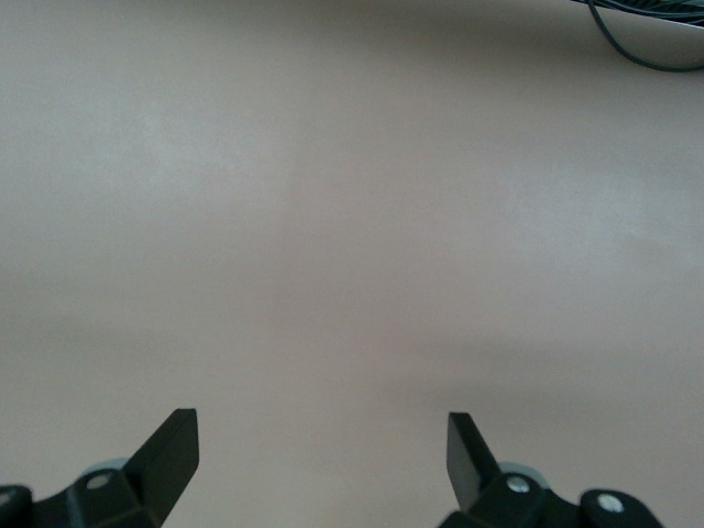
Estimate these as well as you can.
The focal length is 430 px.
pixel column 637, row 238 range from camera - 59 cm.
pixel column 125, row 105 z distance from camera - 55 cm.
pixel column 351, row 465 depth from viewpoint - 60 cm.
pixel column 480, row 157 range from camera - 57 cm.
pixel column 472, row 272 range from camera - 58 cm.
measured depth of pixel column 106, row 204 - 56 cm.
